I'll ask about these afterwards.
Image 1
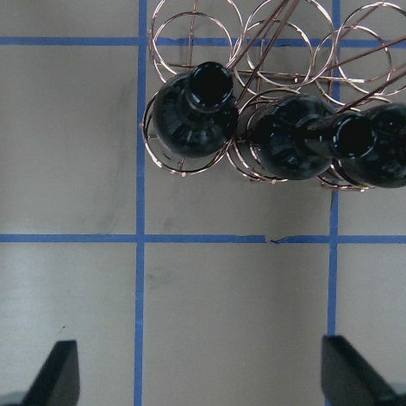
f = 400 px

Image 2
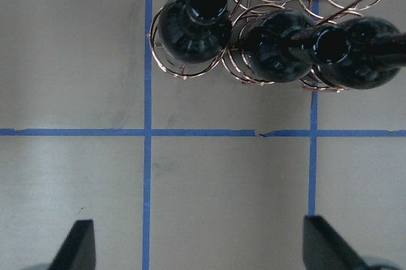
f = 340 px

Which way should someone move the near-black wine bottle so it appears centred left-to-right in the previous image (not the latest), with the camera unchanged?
left
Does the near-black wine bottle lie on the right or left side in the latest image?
right
